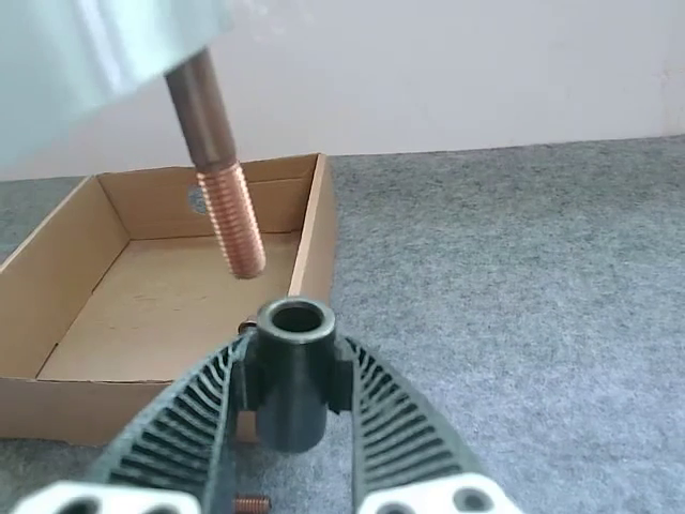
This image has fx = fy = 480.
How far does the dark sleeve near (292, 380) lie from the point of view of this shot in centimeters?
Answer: 11.3
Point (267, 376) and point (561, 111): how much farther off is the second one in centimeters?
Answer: 29.4
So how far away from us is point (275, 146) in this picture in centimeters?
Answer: 45.8
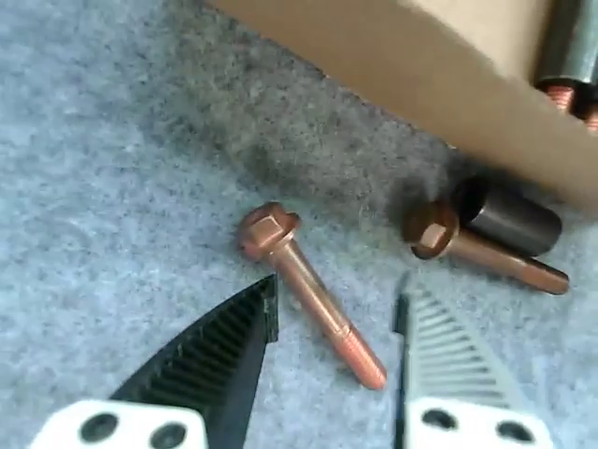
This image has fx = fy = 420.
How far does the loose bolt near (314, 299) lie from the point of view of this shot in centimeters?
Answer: 12.7
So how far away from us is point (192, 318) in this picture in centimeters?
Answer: 12.5
